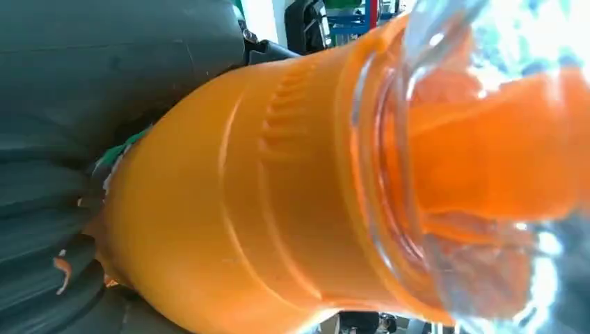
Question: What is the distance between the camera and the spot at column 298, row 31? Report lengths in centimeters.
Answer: roughly 89.2 centimeters

